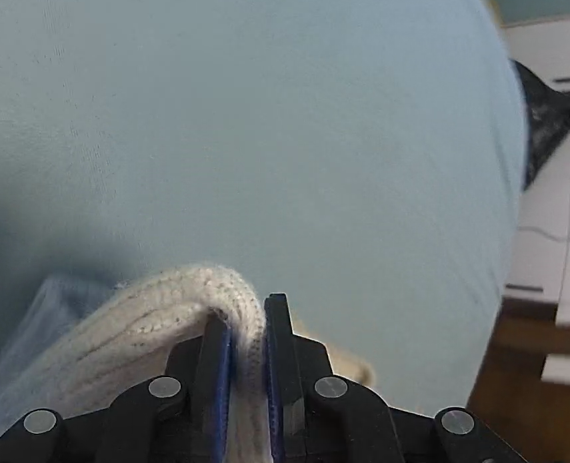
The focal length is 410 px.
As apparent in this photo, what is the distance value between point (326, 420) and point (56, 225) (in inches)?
7.20

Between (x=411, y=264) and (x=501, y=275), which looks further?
(x=501, y=275)

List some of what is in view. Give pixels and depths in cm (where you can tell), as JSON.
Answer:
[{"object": "pale blue sheet", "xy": [112, 2], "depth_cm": 20.3}, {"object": "cream knitted garment", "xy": [138, 328]}]

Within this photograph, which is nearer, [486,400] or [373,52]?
[373,52]

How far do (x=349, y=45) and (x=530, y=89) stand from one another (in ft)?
3.788

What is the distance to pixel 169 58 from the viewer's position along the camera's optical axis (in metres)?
0.234

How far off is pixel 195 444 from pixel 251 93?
25.4cm

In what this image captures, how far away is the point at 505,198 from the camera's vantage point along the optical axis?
771mm

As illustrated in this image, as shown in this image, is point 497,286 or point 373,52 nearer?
point 373,52

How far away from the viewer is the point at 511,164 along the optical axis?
0.798 metres

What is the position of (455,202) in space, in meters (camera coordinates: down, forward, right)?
(-0.037, 0.560, 0.246)

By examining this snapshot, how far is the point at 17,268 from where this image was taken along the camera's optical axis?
18.5cm

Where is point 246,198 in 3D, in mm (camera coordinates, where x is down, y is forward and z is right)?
(-23, 287, -27)

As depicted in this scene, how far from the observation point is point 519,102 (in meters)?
0.845

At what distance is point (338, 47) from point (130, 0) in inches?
8.15

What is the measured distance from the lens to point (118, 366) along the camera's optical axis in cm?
11.1

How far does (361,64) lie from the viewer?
0.381 m

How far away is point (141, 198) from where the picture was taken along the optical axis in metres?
0.231
